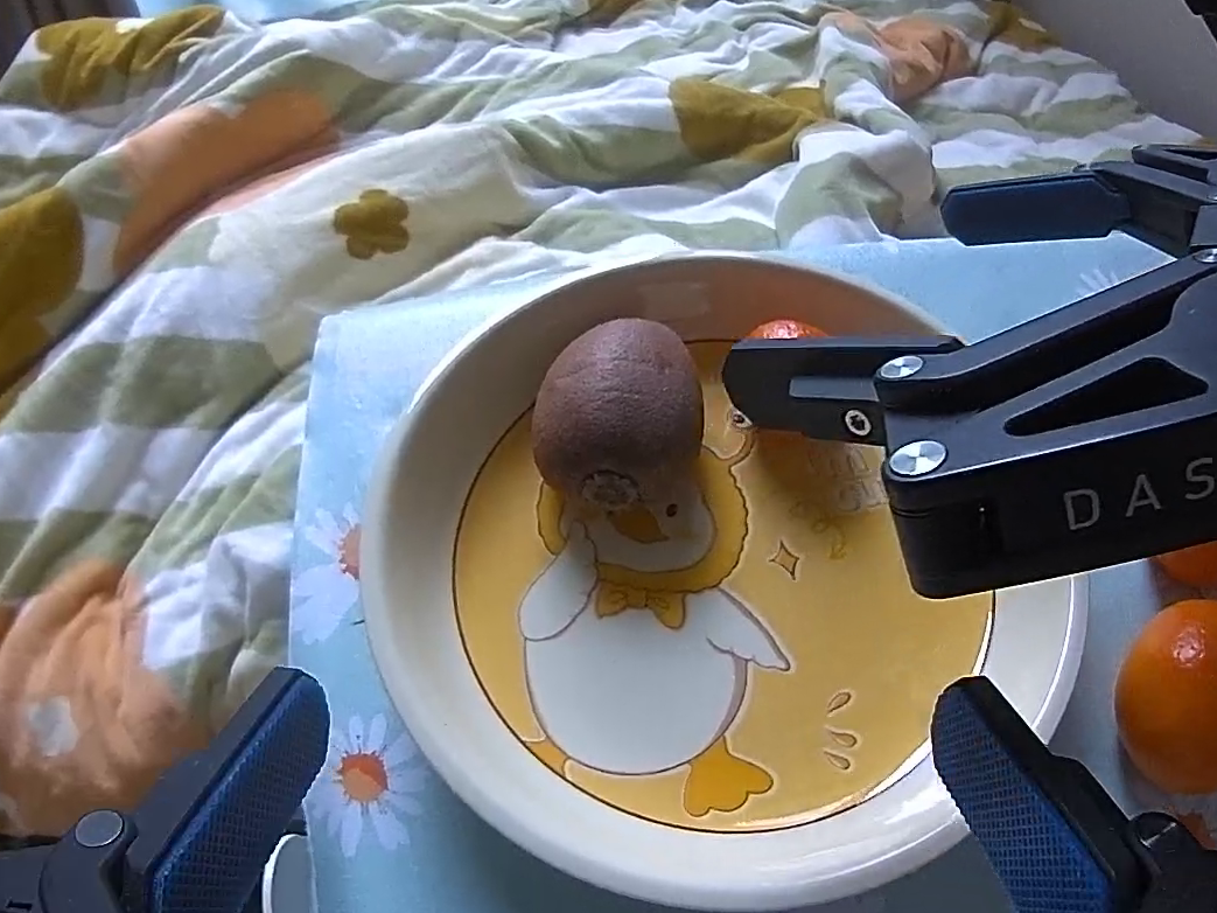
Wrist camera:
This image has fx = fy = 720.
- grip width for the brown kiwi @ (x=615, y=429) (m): 0.05
